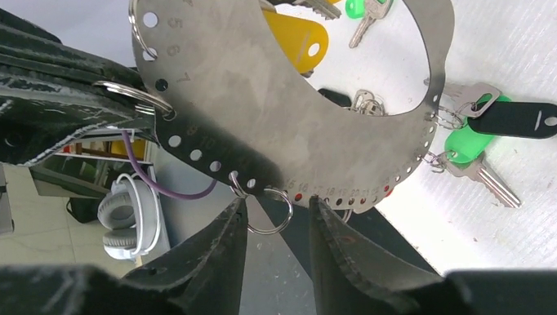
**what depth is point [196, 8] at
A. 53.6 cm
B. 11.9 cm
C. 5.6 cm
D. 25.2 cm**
B

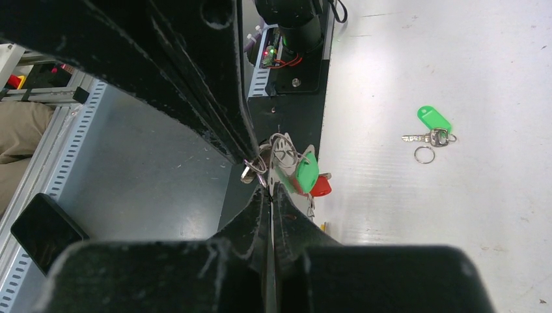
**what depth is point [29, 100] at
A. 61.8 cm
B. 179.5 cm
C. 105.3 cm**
A

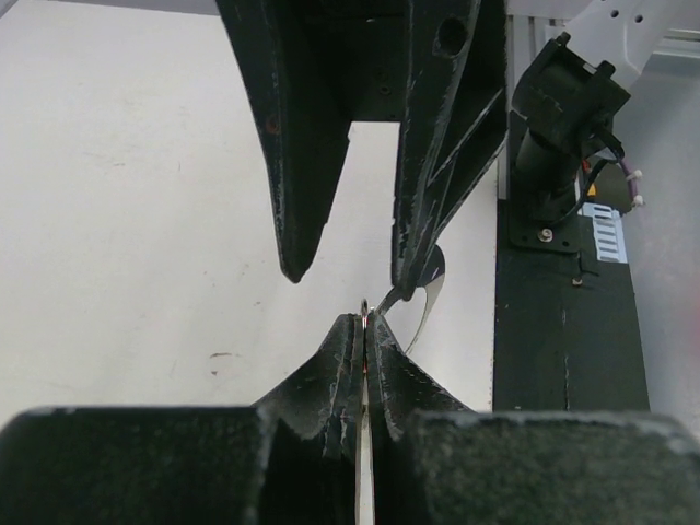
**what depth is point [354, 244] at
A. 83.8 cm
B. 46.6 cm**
B

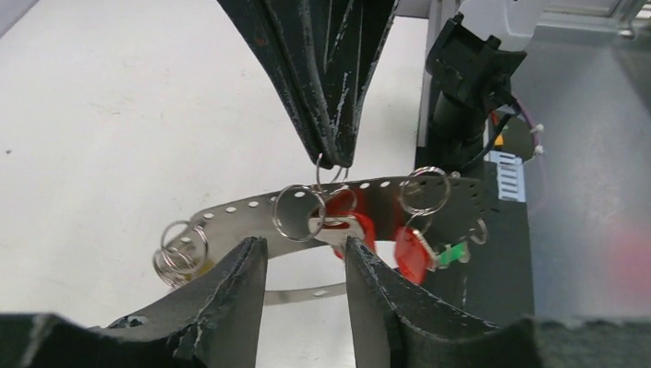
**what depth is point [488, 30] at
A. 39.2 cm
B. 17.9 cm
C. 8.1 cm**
A

